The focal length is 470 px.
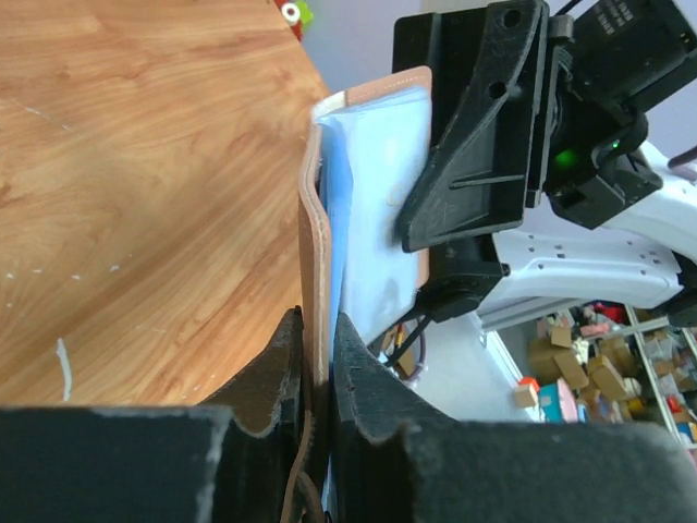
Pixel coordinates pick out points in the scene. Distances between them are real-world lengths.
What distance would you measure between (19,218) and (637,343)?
17.568 ft

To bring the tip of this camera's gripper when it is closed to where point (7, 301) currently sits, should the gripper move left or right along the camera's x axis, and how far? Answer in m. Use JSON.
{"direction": "left", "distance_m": 0.165}

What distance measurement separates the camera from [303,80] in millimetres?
622

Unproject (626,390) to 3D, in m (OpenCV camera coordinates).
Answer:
(2.334, 1.086, 4.043)

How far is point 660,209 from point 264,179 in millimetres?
340

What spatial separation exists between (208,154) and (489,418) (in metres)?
0.555

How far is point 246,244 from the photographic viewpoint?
401 mm

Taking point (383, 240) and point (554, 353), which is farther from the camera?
point (554, 353)

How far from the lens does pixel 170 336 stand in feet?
0.993

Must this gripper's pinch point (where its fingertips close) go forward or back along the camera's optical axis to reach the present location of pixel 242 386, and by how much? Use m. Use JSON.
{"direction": "back", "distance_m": 0.063}

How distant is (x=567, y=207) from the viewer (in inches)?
13.05

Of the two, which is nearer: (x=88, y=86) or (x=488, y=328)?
(x=88, y=86)

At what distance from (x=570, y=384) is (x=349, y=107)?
453.5 centimetres

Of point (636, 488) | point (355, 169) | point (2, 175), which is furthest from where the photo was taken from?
point (2, 175)

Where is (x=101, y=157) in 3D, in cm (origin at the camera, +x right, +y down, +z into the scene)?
(-16.8, -7.1, 31.0)

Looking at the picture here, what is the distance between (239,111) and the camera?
1.540ft

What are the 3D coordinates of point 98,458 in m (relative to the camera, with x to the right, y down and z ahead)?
(-0.017, 0.013, 0.031)

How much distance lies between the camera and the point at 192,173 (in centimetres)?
37.8

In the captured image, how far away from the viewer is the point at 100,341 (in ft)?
0.862

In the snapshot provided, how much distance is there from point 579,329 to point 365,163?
4.980 meters

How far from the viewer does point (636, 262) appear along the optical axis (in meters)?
0.473

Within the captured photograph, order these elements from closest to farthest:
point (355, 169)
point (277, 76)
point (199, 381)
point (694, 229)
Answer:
point (355, 169)
point (199, 381)
point (694, 229)
point (277, 76)

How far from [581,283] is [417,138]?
0.358m

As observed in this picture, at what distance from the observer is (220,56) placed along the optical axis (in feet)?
1.575

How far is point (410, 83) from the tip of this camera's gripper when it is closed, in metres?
0.089

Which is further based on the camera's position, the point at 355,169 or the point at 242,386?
the point at 355,169

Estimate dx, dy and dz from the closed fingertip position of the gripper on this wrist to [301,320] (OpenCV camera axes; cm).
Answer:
(-0.4, -0.2, -1.9)
